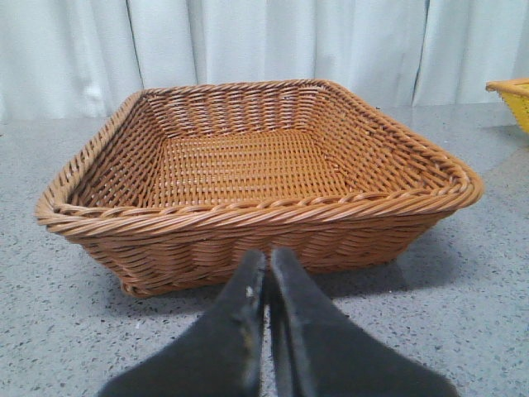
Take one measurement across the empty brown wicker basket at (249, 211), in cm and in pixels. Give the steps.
Actual span ≈ 24.3 cm
Opposite edges: (35, 209), (446, 151)
Span in the image = sqrt((446 - 35)^2 + (209 - 151)^2) = 415 px
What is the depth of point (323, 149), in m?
0.435
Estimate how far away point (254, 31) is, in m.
0.609
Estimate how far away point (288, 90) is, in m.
0.507
